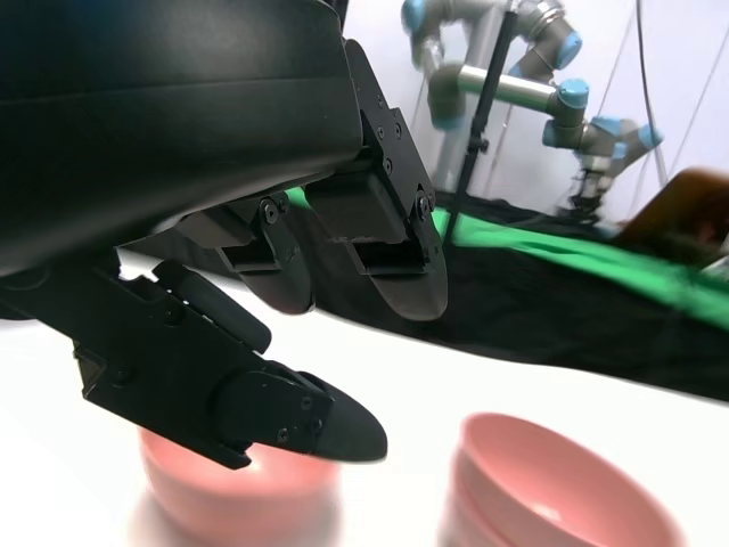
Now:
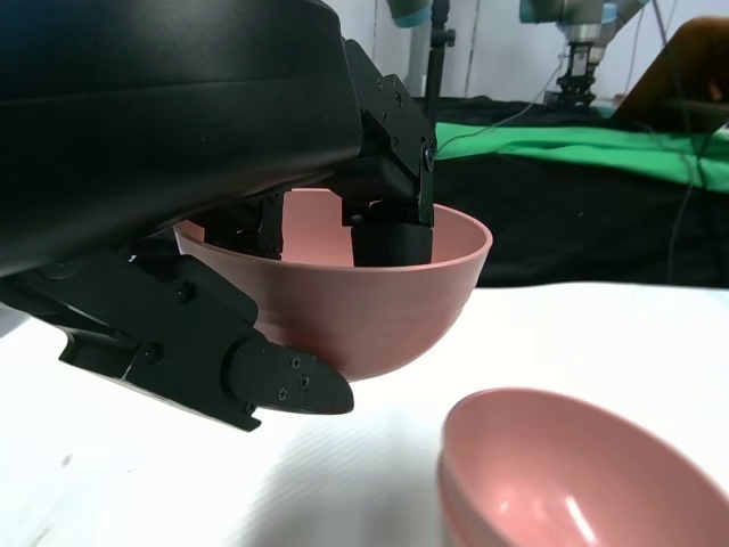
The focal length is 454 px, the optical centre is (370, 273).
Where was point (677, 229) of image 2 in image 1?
[661, 345]
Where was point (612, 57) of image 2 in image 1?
[618, 188]
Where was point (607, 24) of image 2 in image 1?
[617, 159]
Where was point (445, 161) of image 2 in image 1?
[464, 248]
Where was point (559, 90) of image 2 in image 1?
[569, 207]
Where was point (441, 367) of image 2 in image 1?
[445, 409]
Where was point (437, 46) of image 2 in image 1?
[471, 151]
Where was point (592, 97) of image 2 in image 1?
[598, 218]
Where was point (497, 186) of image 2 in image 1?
[505, 277]
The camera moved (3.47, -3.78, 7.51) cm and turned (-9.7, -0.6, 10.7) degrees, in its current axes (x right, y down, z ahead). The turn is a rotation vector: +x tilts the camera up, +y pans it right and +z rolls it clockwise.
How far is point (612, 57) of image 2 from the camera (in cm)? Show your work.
In image 1: (618, 188)
Lens distortion: small
With the camera's turn undone = (618, 188) rotated by (9.7, 0.6, -10.7) degrees = (610, 56)
Disparity in x = 610 − 612 = -2 px, too small to triangulate
Estimated depth ≈ 154.5 cm
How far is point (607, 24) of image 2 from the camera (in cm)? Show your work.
In image 1: (617, 159)
Lens distortion: small
With the camera's turn undone = (617, 159) rotated by (9.7, 0.6, -10.7) degrees = (606, 23)
Disparity in x = 606 − 607 = -1 px, too small to triangulate
Estimated depth ≈ 113.7 cm
